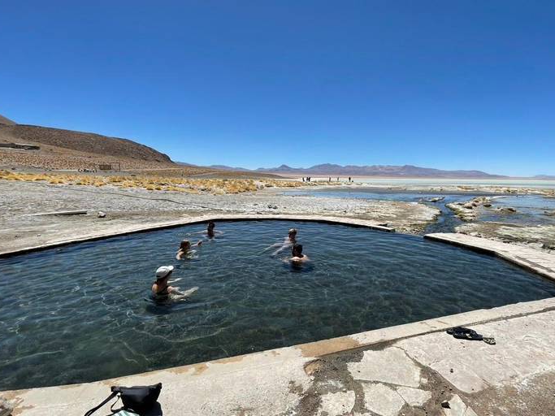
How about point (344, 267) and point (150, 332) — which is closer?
point (150, 332)

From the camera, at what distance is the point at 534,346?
12.4 feet

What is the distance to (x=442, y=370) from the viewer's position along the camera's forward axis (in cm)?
333

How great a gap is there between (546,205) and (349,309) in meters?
30.3

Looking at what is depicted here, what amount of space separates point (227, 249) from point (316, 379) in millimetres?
7110

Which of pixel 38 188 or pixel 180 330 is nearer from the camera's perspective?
pixel 180 330

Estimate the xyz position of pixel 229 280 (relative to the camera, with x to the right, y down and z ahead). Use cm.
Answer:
(-125, 191, 730)

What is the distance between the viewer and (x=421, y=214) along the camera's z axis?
17.8 m

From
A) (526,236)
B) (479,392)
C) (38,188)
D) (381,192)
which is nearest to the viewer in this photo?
(479,392)

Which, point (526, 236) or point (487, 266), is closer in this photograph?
point (487, 266)

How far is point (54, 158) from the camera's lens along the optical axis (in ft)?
224

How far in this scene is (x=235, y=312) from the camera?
5.73 m

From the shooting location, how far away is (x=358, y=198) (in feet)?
103

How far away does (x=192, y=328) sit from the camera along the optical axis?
204 inches

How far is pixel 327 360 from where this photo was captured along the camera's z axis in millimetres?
3592

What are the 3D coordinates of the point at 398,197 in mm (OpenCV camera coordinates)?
(15263, -1247, 34286)

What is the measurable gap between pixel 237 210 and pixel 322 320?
13.9 meters

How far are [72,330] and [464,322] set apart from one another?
22.4 feet

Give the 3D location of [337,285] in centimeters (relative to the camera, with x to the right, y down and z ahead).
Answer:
(153, 197, 696)

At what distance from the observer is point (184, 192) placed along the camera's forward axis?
95.9ft

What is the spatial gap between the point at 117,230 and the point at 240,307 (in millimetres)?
7789

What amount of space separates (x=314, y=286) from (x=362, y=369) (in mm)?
3548

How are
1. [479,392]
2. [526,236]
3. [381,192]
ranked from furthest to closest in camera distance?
1. [381,192]
2. [526,236]
3. [479,392]
